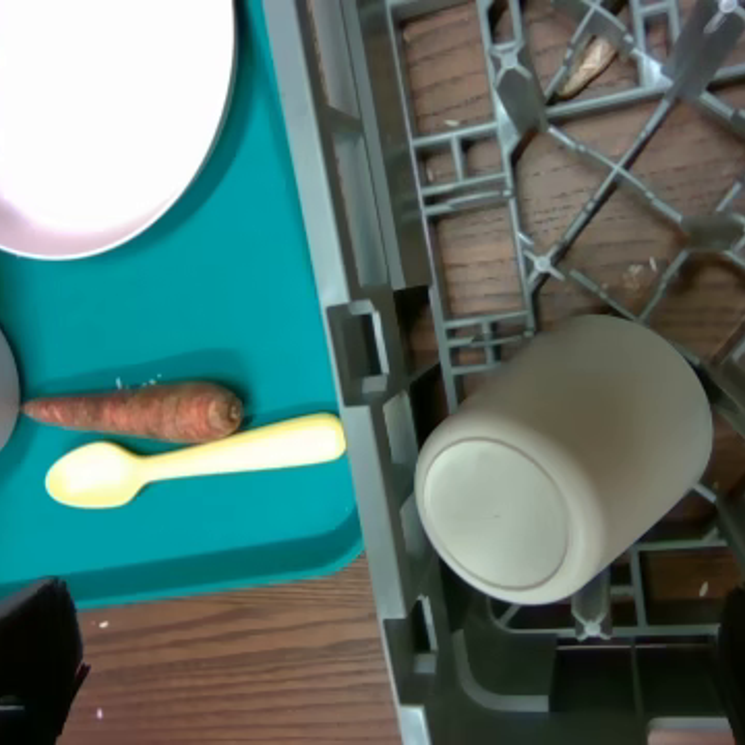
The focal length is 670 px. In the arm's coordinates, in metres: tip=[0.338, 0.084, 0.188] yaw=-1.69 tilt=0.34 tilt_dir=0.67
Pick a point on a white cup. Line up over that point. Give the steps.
White cup: pixel (563, 456)
Spot straight below the gripper: (474, 444)
Offset right in the picture ~ 0.022 m
Offset up in the picture ~ 0.001 m
Picture right, in the arm's axes = (cos(yaw), sin(yaw)) = (cos(-1.69), sin(-1.69)) = (-0.119, -0.993)
Picture up, in the arm's axes = (-sin(yaw), cos(yaw)) = (0.993, -0.119)
Move = offset right * picture right + offset up * picture up = 0.022 * (-0.119, -0.993) + 0.001 * (0.993, -0.119) = (-0.002, -0.022) m
Goal = tip + move = (0.338, 0.084) + (-0.002, -0.022) = (0.336, 0.062) m
Length of the move = sqrt((-0.002)**2 + (-0.022)**2) = 0.022 m
Lined up already (within 0.02 m)? 0.022 >= 0.02, so no
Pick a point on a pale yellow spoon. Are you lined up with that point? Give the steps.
Pale yellow spoon: pixel (100, 474)
Spot straight below the gripper: (474, 444)
Offset right in the picture ~ -0.195 m
Offset up in the picture ~ -0.061 m
Picture right, in the arm's axes = (cos(yaw), sin(yaw)) = (cos(-1.69), sin(-1.69)) = (-0.119, -0.993)
Picture up, in the arm's axes = (-sin(yaw), cos(yaw)) = (0.993, -0.119)
Move = offset right * picture right + offset up * picture up = -0.195 * (-0.119, -0.993) + (-0.061) * (0.993, -0.119) = (-0.037, 0.201) m
Goal = tip + move = (0.338, 0.084) + (-0.037, 0.201) = (0.301, 0.285) m
Length of the move = sqrt((-0.037)**2 + 0.201**2) = 0.204 m
Lined up (within 0.02 m)? 0.204 >= 0.02, so no
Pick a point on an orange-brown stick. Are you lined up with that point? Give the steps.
Orange-brown stick: pixel (183, 412)
Spot straight below the gripper: (474, 444)
Offset right in the picture ~ -0.139 m
Offset up in the picture ~ -0.023 m, ignoring height (the point only appears above the landing spot because of the viewpoint)
Picture right, in the arm's axes = (cos(yaw), sin(yaw)) = (cos(-1.69), sin(-1.69)) = (-0.119, -0.993)
Picture up, in the arm's axes = (-sin(yaw), cos(yaw)) = (0.993, -0.119)
Move = offset right * picture right + offset up * picture up = -0.139 * (-0.119, -0.993) + (-0.023) * (0.993, -0.119) = (-0.006, 0.141) m
Goal = tip + move = (0.338, 0.084) + (-0.006, 0.141) = (0.332, 0.225) m
Length of the move = sqrt((-0.006)**2 + 0.141**2) = 0.141 m
Lined up (within 0.02 m)? 0.141 >= 0.02, so no
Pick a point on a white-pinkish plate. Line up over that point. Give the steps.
White-pinkish plate: pixel (54, 96)
Spot straight below the gripper: (474, 444)
Offset right in the picture ~ -0.211 m
Offset up in the picture ~ 0.117 m
Picture right, in the arm's axes = (cos(yaw), sin(yaw)) = (cos(-1.69), sin(-1.69)) = (-0.119, -0.993)
Picture up, in the arm's axes = (-sin(yaw), cos(yaw)) = (0.993, -0.119)
Move = offset right * picture right + offset up * picture up = -0.211 * (-0.119, -0.993) + 0.117 * (0.993, -0.119) = (0.141, 0.196) m
Goal = tip + move = (0.338, 0.084) + (0.141, 0.196) = (0.479, 0.280) m
Length of the move = sqrt(0.141**2 + 0.196**2) = 0.241 m
Lined up already (within 0.02 m)? 0.241 >= 0.02, so no
